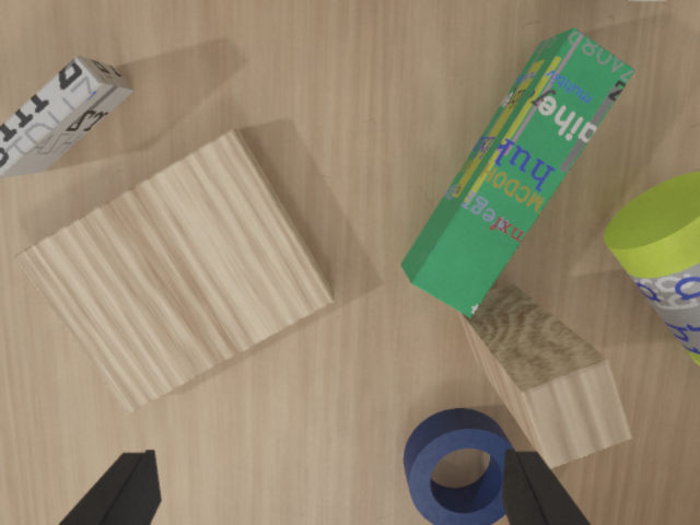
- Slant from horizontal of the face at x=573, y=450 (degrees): 0
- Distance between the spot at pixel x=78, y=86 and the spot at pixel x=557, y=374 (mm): 181
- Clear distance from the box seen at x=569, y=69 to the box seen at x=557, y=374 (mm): 5
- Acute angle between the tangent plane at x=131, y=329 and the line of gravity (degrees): 90
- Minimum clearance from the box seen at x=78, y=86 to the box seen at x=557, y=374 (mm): 161
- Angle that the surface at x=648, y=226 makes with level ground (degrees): 90
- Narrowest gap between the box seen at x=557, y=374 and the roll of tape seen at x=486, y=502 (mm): 24
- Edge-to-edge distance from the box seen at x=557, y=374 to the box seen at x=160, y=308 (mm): 54
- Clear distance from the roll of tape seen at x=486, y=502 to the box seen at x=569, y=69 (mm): 54
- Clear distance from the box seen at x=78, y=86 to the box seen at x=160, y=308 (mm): 23
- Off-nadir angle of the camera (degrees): 13
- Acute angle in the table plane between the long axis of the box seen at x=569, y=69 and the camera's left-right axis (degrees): 59
